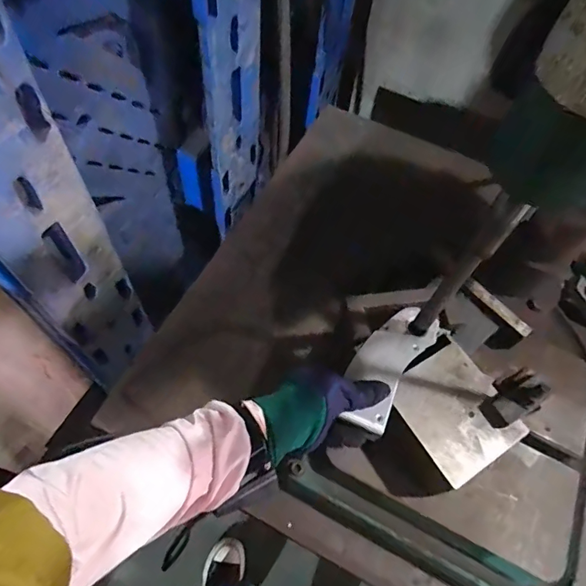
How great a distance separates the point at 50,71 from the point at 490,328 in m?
0.690

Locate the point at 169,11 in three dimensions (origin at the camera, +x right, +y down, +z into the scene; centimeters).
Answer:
(-20.9, -47.8, 74.6)

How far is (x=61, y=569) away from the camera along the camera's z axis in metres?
0.269

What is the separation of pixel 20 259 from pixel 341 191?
0.522 m

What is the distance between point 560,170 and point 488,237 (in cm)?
9.6

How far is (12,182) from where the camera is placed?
0.497m

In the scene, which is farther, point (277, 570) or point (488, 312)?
point (277, 570)

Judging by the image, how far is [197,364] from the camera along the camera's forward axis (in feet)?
2.070

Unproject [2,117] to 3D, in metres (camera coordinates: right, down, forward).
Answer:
(-0.294, -0.178, 0.445)

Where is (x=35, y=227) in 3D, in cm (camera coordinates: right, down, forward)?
(-32.6, -8.3, 55.6)

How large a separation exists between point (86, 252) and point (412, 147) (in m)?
0.642

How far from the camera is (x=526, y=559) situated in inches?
19.55

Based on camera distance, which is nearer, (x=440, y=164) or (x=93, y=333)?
(x=93, y=333)

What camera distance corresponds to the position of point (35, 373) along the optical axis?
92.2cm

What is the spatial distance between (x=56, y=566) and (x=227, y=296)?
43.7cm

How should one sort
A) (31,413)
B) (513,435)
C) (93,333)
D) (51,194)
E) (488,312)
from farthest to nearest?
(31,413), (93,333), (488,312), (51,194), (513,435)

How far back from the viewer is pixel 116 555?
12.84 inches

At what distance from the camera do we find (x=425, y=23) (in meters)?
1.222

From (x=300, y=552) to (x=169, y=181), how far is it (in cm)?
101.3

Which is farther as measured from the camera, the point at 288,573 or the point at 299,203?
the point at 288,573

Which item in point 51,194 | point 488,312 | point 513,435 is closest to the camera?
point 513,435

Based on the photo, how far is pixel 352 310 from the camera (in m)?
0.521

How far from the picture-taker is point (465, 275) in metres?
0.424
